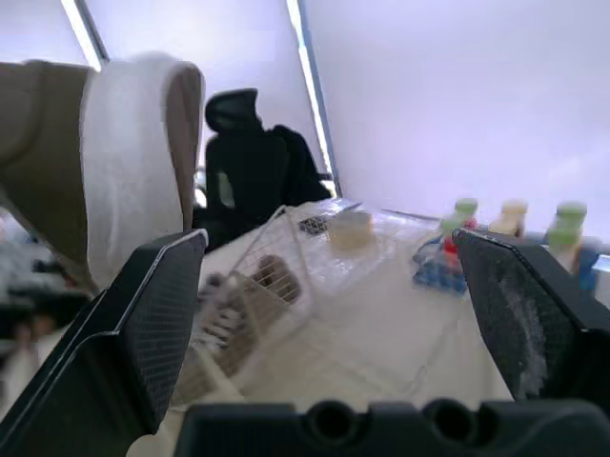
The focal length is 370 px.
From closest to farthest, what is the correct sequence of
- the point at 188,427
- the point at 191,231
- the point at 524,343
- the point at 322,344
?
the point at 188,427 → the point at 524,343 → the point at 191,231 → the point at 322,344

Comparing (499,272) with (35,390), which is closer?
(35,390)

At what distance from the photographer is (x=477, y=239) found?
9.2cm

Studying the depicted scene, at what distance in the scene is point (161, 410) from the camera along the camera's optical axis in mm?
72

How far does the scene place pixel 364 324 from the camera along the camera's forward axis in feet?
1.717

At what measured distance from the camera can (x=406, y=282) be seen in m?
0.582

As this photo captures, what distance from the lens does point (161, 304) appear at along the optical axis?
0.241ft

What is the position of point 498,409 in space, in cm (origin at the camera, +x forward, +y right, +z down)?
(4.8, 2.5, 2.4)

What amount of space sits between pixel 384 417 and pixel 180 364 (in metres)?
0.052

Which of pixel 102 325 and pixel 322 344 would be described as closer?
pixel 102 325

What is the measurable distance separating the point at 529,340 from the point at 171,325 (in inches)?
2.80

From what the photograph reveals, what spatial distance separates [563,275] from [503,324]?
0.66 inches

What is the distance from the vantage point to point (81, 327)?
6.2 centimetres

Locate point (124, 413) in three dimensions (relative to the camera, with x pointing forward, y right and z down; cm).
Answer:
(6.6, -3.3, 3.4)

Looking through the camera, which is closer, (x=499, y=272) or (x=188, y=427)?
(x=188, y=427)

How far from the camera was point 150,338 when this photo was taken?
0.069 m

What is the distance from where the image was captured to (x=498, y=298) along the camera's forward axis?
8.1cm

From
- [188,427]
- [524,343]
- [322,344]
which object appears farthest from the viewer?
[322,344]

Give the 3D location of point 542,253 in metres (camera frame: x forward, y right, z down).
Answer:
(0.074, 0.048, 0.005)

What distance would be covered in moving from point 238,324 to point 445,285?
0.984ft

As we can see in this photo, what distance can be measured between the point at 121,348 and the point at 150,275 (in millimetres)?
15

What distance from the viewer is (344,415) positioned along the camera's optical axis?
49mm
